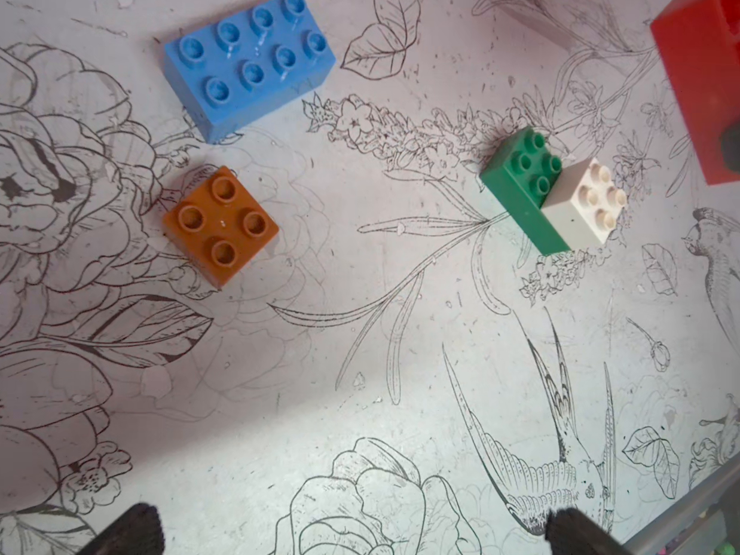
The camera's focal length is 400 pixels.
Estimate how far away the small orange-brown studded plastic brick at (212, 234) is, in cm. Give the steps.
Real size ~ 3.2 cm
Edges: (188, 255), (253, 199)
Apparent size = sqrt((253 - 188)**2 + (255 - 199)**2) = 86 px
Depth = focal length * real size / apparent size = 400 * 3.2 / 86 = 14.9 cm
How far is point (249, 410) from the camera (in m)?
0.174
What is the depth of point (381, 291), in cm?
20.2
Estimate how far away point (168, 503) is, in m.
0.160
